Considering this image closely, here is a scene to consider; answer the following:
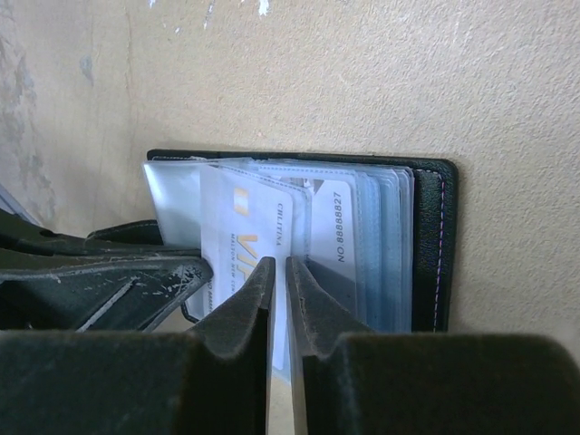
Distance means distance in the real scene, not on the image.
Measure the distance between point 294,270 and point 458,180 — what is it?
5.6cm

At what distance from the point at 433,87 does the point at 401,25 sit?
0.79 inches

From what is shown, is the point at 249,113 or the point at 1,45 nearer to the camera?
the point at 249,113

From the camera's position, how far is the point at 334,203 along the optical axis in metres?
0.131

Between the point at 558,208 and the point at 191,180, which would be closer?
the point at 558,208

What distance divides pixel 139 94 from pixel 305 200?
126 mm

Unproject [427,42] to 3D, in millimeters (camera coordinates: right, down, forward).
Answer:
(38, -48, 109)

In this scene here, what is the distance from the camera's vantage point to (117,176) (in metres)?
0.252

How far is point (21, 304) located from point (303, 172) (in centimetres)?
13.8

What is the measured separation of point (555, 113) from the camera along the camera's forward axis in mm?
95

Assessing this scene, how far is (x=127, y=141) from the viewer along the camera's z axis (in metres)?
0.232

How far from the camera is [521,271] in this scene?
0.358 ft

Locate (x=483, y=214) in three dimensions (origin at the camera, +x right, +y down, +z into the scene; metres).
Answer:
(0.055, -0.001, 0.112)

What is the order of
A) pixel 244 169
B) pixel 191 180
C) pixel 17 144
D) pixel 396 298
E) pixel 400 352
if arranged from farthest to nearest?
pixel 17 144 > pixel 191 180 > pixel 244 169 > pixel 396 298 > pixel 400 352

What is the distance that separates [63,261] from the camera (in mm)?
171

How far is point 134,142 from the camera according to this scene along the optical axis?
0.744ft

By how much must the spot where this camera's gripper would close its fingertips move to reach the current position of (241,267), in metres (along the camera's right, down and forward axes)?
(-0.018, 0.005, 0.024)

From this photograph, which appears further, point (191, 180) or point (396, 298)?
point (191, 180)

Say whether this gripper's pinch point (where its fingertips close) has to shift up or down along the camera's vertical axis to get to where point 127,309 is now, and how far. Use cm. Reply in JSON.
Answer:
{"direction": "down", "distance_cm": 2.6}

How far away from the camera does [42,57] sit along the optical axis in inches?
10.96

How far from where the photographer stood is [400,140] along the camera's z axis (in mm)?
122

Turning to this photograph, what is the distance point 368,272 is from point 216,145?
0.306 feet

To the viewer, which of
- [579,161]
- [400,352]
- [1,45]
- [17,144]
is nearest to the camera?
[400,352]

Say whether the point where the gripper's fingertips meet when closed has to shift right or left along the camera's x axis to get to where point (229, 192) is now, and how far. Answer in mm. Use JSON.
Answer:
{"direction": "left", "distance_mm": 22}

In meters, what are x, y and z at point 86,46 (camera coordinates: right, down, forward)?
(-0.121, -0.102, 0.233)

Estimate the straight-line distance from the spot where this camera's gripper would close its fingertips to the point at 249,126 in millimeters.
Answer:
58

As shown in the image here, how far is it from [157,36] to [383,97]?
122 millimetres
